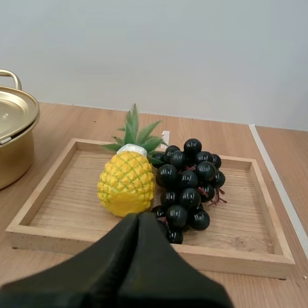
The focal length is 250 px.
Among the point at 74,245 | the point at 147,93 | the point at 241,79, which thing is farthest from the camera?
the point at 147,93

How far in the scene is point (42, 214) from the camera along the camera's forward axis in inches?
10.45

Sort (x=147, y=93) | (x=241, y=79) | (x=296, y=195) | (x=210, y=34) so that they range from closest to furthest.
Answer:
(x=296, y=195)
(x=210, y=34)
(x=241, y=79)
(x=147, y=93)

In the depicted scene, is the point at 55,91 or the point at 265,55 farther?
the point at 55,91

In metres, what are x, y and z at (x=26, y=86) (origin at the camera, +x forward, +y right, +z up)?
(0.488, -0.242, 0.129)

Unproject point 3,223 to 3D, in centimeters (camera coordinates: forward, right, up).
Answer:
(26.5, -15.6, -7.2)

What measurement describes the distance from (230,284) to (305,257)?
9.2 cm

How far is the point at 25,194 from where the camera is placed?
300 mm

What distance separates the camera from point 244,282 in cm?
22.2

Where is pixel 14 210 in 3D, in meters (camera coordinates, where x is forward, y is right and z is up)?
(0.279, -0.152, -0.062)

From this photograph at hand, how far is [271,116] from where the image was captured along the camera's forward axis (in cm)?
46.6

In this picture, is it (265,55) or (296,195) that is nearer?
(296,195)

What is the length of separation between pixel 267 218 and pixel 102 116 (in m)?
0.331

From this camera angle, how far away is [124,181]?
0.235m

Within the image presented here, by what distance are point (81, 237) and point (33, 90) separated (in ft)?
1.208

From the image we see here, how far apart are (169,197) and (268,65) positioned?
1.030 ft

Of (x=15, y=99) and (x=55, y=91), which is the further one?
(x=55, y=91)

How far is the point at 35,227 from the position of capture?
0.252 metres

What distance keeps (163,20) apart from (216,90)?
5.82 inches

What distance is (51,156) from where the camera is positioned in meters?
0.362

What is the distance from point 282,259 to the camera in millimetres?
216

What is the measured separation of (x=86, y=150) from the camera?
1.176 feet

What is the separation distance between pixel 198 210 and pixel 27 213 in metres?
0.167
